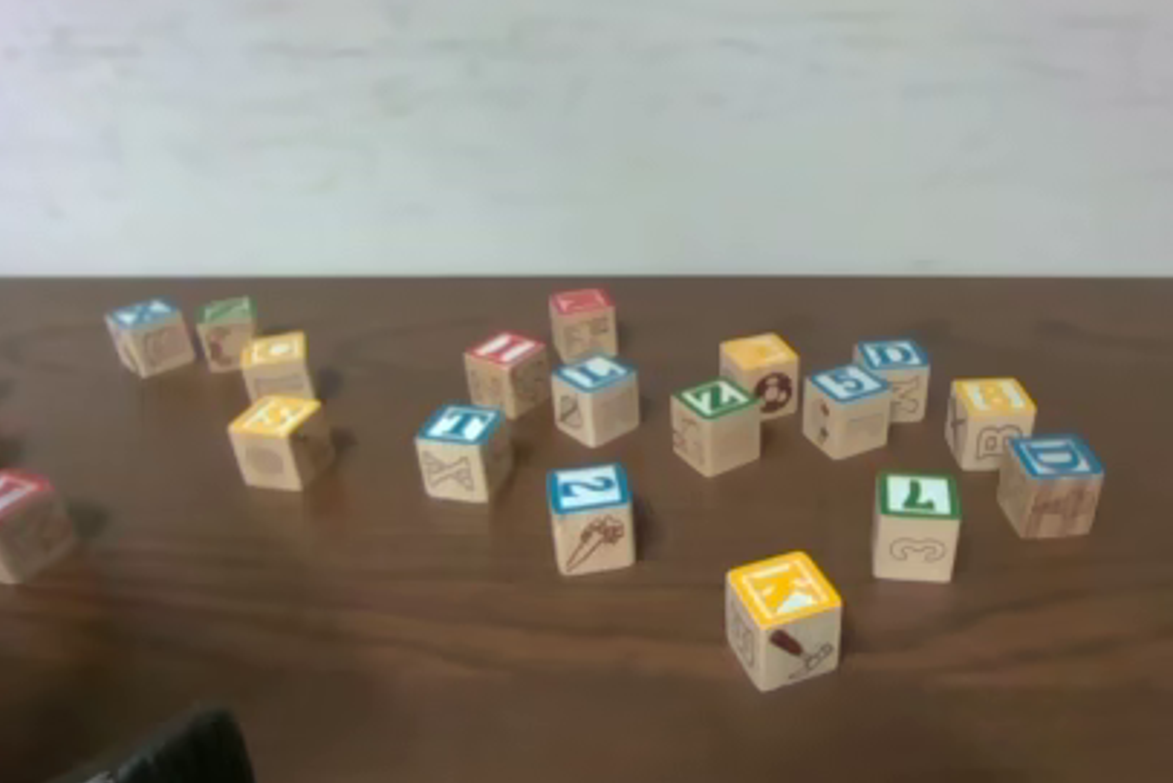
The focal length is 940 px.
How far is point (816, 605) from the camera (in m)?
0.306
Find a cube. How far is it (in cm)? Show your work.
Pixel: (781, 596)
Edge pixels: (768, 562), (802, 681)
Apparent size = √((802 - 768)² + (681 - 562)²) = 124 px
True size ≈ 4.1 cm
Depth = focal length × true size / apparent size = 940 × 4.1 / 124 = 31.1 cm
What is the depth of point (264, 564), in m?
0.374
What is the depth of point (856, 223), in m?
0.597
